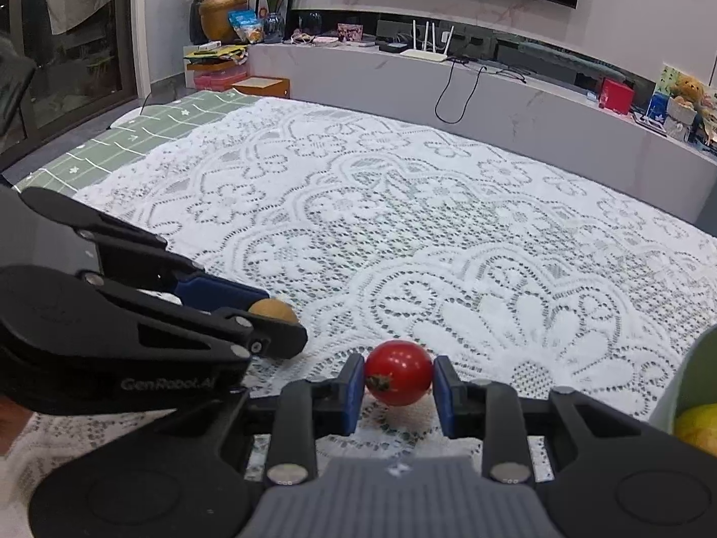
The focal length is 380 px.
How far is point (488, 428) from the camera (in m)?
0.07
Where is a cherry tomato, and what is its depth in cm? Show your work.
Location: (399, 371)
Edge pixels: (398, 339), (398, 407)
Span in pixels = 407 - 339 = 68 px
Real span ≈ 2.6 cm
Depth = focal length × real span / span in pixels = 380 × 2.6 / 68 = 14.5 cm
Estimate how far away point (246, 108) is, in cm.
49.2
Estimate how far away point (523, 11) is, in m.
1.35
